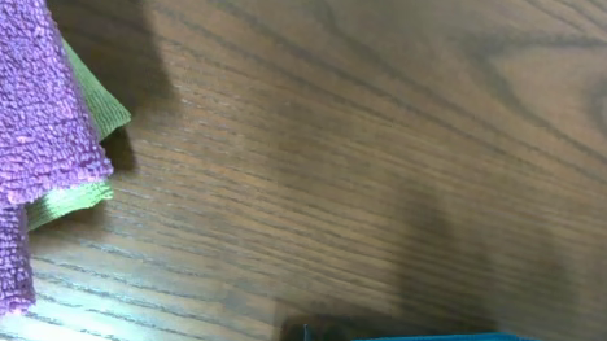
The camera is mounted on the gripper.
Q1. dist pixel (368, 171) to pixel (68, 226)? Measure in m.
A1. 0.158

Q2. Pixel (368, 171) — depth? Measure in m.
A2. 0.240

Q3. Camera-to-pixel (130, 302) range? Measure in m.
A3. 0.210

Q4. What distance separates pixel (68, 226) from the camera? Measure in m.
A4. 0.206

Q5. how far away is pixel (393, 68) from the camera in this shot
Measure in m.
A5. 0.246

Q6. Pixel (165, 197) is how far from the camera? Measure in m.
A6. 0.216

